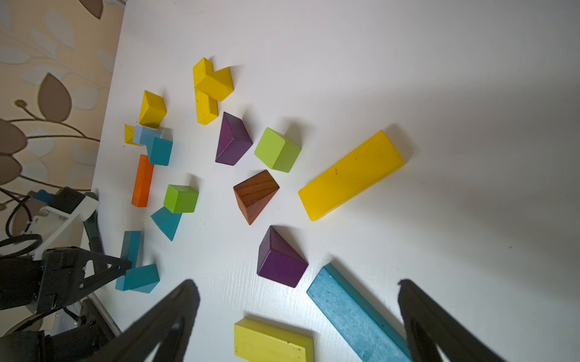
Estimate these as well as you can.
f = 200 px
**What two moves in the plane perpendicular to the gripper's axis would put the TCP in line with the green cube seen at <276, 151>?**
Left by 1.8cm, then up by 2.3cm

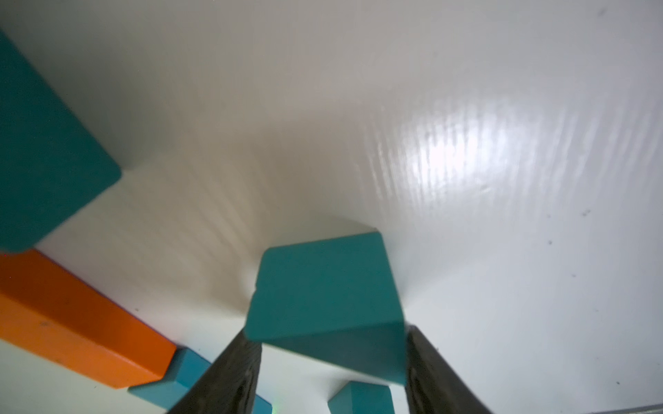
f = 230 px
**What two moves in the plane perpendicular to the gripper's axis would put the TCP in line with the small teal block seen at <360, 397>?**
Right by 1.8cm, then down by 7.4cm

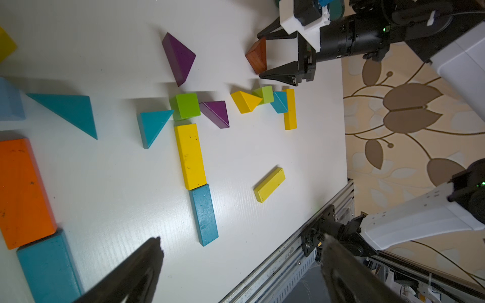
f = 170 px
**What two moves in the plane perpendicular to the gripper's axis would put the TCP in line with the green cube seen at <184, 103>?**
Left by 7.7cm, then up by 3.8cm

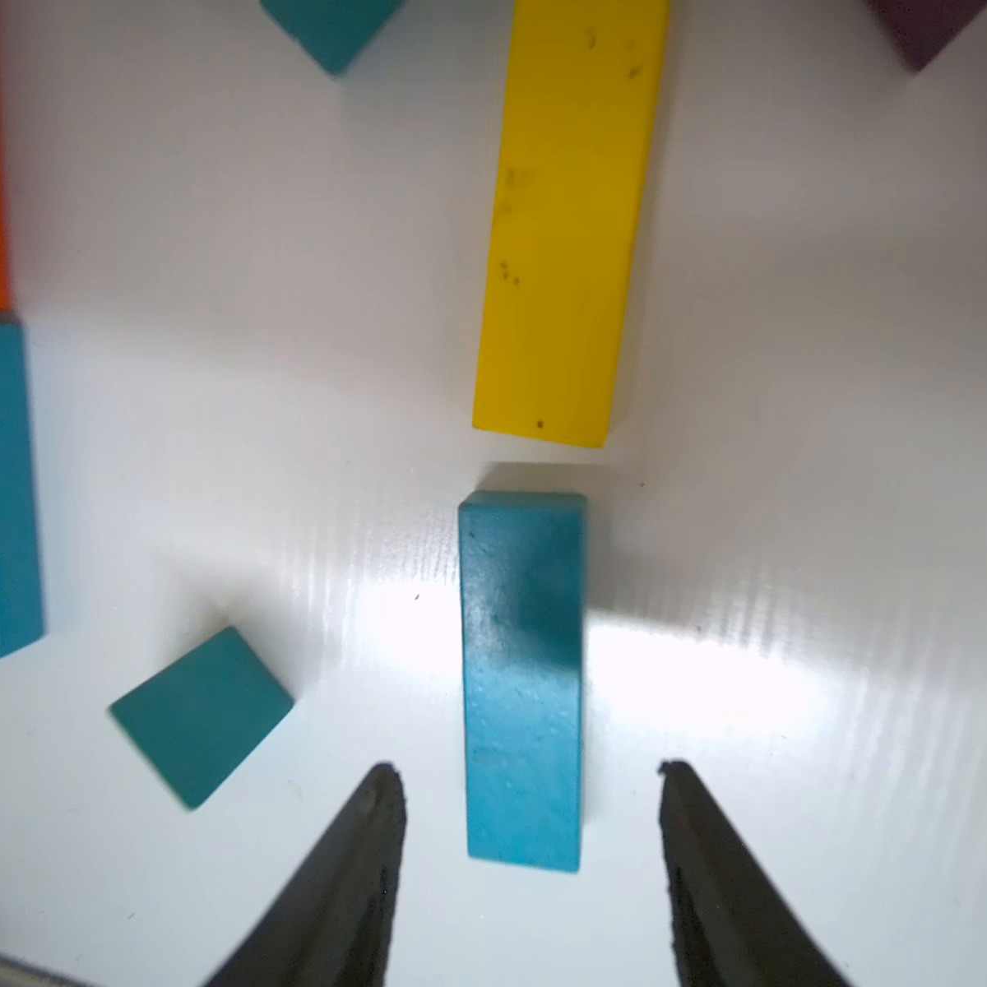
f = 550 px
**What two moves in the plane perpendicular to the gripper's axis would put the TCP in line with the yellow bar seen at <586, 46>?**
Right by 1.1cm, then up by 11.1cm

